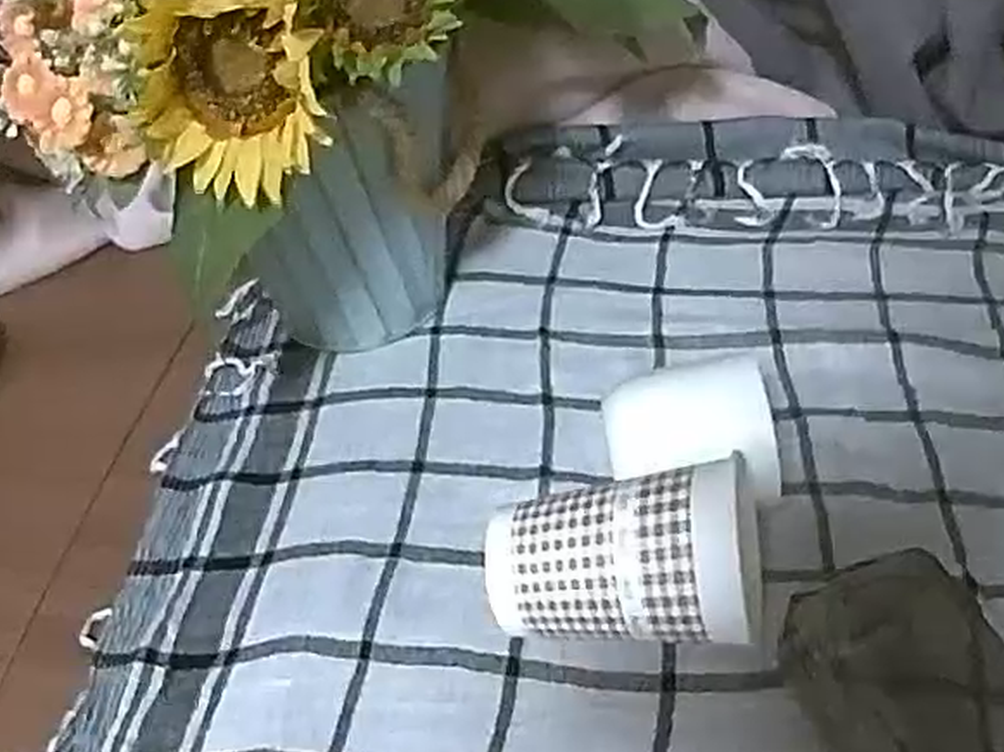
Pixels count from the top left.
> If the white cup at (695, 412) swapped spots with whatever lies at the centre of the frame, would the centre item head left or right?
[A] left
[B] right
B
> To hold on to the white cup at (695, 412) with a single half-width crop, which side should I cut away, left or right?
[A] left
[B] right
A
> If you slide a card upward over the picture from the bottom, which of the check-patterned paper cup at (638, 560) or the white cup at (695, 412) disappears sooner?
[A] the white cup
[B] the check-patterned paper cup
B
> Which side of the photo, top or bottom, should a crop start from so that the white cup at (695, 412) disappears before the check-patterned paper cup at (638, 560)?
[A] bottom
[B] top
B
